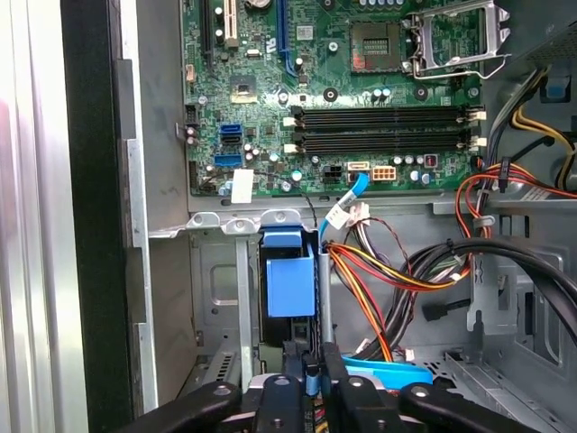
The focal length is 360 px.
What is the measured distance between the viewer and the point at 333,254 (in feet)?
0.853

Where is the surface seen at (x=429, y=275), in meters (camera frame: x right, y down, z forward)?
(0.107, 0.041, 0.270)

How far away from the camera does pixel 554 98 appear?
0.304m

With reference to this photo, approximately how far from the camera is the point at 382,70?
0.291 m

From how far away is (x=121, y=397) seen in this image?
0.144 metres

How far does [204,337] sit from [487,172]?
0.884 ft

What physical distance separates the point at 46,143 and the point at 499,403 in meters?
0.406

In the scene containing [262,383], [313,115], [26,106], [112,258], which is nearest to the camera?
[262,383]

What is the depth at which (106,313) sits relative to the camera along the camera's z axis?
142 millimetres

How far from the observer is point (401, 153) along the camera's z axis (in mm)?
294

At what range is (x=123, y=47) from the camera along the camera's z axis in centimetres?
14.3

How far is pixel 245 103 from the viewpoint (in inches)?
11.50

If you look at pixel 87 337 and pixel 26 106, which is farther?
pixel 26 106

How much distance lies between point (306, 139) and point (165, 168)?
0.368 ft

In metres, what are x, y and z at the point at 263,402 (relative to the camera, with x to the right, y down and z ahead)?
(-0.007, 0.050, 0.098)

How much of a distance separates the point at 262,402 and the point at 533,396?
0.798ft

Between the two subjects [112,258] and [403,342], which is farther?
[403,342]
